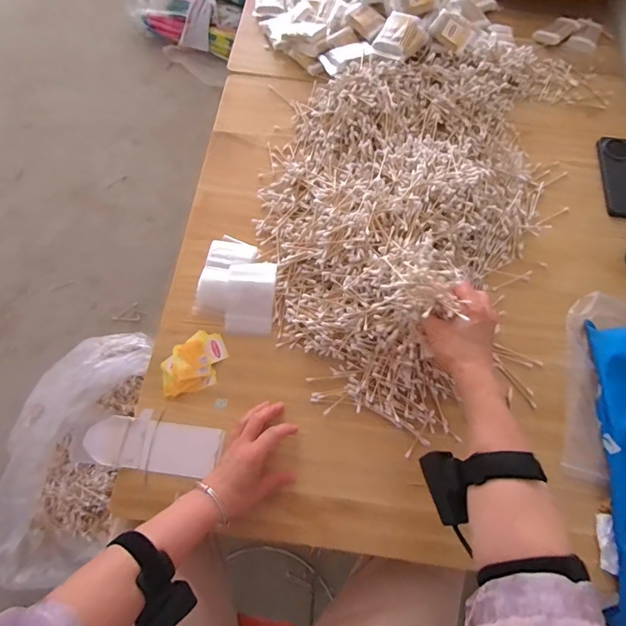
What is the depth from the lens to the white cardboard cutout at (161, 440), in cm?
52.0
